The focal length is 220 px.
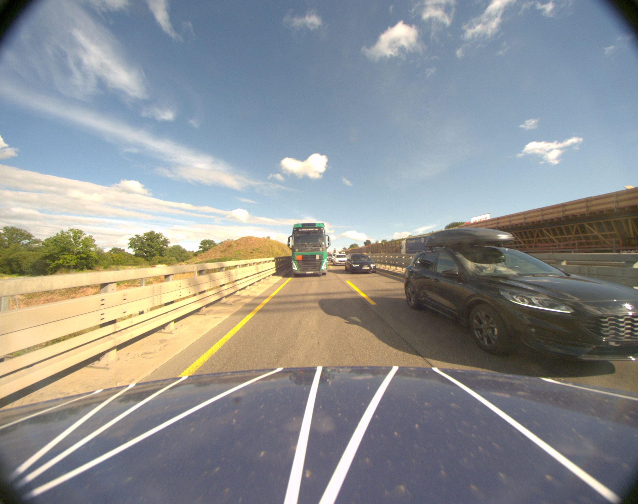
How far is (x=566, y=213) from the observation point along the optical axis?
2002cm

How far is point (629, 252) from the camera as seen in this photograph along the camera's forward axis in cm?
1607

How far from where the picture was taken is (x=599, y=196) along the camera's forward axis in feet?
57.9

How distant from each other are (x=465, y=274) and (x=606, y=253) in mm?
24342

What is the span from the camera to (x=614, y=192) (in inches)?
662

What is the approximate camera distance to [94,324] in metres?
2.79

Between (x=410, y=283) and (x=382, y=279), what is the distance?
25.8 ft

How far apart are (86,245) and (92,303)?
352ft

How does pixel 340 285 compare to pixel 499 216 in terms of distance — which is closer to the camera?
pixel 340 285

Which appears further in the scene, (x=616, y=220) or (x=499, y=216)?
(x=499, y=216)

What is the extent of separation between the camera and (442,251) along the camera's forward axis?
16.9 feet

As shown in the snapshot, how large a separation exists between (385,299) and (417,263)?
89.4 inches

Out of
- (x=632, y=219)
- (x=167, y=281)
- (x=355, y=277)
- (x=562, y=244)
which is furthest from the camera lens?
(x=562, y=244)

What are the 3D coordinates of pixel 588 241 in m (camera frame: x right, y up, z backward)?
(23.23, 1.17, -19.38)

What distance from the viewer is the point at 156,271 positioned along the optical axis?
169ft

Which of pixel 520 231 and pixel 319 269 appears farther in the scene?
pixel 520 231

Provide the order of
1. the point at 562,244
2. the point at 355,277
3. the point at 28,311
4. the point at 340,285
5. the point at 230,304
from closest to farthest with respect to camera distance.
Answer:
the point at 28,311 < the point at 230,304 < the point at 340,285 < the point at 355,277 < the point at 562,244

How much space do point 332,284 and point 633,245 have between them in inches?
954

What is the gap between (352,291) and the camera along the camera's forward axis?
9.77 m

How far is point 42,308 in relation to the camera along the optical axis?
235 centimetres

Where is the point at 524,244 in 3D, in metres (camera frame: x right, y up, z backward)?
(23.05, 1.10, -25.32)

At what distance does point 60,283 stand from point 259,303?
205ft

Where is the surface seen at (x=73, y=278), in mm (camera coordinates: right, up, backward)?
(-50211, -4946, -45559)
